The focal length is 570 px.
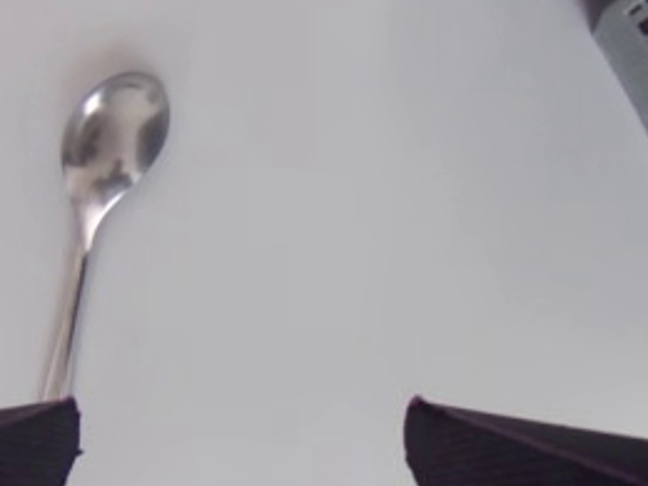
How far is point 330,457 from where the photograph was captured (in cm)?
14.8

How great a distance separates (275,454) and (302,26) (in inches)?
4.71

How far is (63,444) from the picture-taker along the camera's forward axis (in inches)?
3.42

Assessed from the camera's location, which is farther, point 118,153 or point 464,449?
point 118,153

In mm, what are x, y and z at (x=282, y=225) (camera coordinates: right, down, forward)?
(-11, -5, 150)

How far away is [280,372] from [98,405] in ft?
0.17

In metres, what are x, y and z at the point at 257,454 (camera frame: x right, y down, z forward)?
(-0.017, 0.058, 0.147)

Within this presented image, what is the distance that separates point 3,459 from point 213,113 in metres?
0.11

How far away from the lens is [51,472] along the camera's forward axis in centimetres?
8.2

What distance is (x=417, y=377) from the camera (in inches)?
5.95

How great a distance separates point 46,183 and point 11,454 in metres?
0.10

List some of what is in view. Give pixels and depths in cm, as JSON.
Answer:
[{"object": "spoon", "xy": [100, 158], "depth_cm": 14.4}]

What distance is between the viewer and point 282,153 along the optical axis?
0.15 metres

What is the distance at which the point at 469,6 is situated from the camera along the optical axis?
0.16m

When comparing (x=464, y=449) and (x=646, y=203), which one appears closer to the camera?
(x=464, y=449)

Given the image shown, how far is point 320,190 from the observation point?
0.15 meters

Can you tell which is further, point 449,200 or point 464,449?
point 449,200

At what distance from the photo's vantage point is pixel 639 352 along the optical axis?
157 millimetres
